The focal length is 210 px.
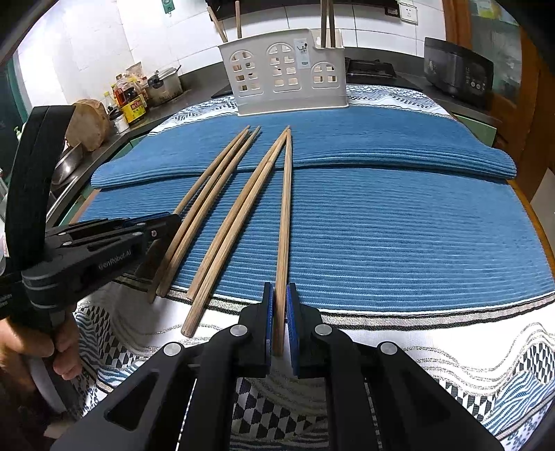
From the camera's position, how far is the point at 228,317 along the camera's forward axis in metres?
0.13

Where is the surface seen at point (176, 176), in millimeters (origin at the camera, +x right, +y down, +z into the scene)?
(-130, -78, 248)

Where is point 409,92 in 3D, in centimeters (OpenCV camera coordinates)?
(31.1, -33.7, 34.1)

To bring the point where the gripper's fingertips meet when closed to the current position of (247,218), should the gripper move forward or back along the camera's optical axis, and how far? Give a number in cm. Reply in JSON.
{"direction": "forward", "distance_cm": 4.7}

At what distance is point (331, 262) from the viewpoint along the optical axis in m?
0.14

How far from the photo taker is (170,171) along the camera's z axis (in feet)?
0.79

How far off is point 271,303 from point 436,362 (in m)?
0.10

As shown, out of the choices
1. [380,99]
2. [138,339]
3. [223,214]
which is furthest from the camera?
[380,99]

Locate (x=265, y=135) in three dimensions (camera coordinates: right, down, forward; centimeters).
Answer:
(-1.4, -13.3, 25.8)

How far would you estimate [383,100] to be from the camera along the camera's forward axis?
0.996ft

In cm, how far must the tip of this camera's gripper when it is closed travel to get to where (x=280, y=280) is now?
0.9

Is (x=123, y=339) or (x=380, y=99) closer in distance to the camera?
(x=123, y=339)

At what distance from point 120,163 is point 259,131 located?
27.9 cm

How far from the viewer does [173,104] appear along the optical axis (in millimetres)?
763

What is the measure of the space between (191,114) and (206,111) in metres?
0.04

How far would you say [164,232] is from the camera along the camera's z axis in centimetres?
15.9

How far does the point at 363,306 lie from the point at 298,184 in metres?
0.12

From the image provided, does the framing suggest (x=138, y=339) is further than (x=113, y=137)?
No

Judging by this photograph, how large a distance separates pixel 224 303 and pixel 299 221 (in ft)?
0.27

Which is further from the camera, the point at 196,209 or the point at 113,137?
the point at 113,137

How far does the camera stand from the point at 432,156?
17.0 centimetres

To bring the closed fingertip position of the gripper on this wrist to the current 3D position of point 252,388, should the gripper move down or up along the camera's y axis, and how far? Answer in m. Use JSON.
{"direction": "down", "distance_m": 0.047}

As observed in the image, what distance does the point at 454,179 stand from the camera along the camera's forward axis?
6.44 inches

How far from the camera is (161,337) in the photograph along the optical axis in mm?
121

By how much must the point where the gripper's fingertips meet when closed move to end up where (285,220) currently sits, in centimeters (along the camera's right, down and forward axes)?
(0.5, -4.9, 3.0)

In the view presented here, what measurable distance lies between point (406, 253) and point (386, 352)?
0.09m

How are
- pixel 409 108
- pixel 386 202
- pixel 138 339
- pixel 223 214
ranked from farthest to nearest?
pixel 409 108 → pixel 223 214 → pixel 386 202 → pixel 138 339
